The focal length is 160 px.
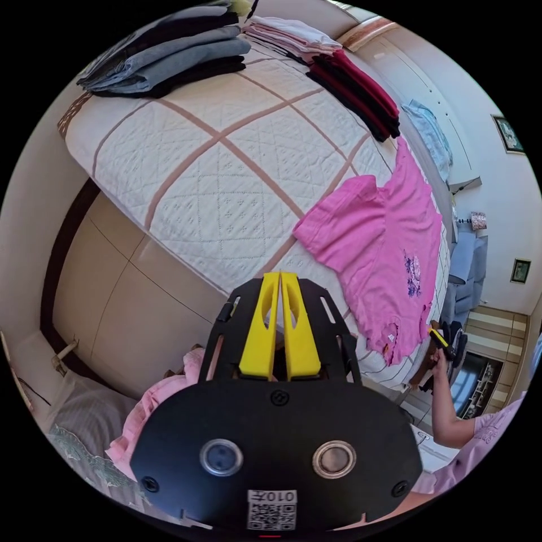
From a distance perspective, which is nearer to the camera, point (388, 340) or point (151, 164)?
point (151, 164)

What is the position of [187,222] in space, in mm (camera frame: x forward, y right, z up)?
(234, -141, 90)

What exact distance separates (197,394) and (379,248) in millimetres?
472

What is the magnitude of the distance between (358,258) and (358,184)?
0.176 m

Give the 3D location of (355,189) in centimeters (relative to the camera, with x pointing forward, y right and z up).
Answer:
(29.5, 18.7, 19.4)

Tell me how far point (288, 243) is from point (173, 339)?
99.1 centimetres

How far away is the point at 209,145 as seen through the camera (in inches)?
8.14

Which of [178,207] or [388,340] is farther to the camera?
[388,340]

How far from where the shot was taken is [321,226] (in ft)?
0.940

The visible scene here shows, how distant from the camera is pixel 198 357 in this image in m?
0.609

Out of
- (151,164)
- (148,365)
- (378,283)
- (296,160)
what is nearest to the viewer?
(151,164)

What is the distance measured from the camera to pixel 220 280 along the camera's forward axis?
29.6cm

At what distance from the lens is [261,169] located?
0.246 m

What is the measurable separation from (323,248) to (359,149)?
37.1 cm

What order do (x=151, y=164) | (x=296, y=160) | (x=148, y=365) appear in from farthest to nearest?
(x=148, y=365) → (x=296, y=160) → (x=151, y=164)

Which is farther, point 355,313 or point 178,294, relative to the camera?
point 178,294

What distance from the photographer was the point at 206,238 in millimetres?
248

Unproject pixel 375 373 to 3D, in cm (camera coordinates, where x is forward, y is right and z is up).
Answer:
(53.8, 46.0, -42.9)

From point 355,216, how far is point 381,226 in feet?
0.371

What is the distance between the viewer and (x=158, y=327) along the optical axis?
0.823 meters

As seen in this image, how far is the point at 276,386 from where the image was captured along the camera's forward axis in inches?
1.97

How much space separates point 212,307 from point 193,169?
2.775ft

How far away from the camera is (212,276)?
0.956 feet
